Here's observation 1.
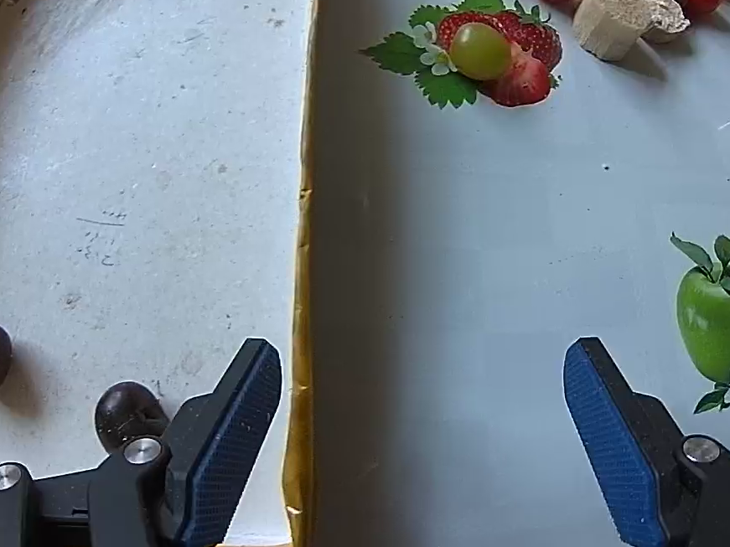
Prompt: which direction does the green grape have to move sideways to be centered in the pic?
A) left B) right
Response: A

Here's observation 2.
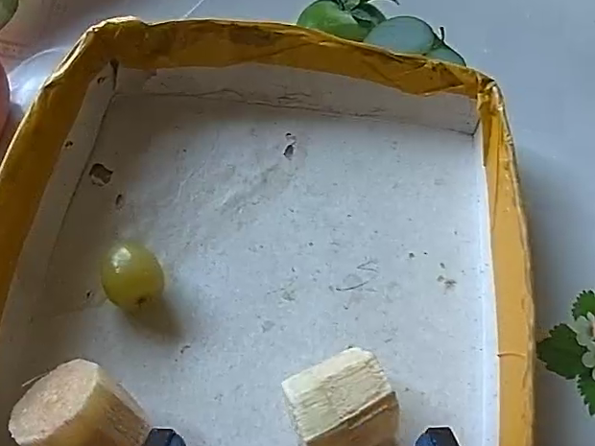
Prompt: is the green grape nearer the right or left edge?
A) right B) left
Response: B

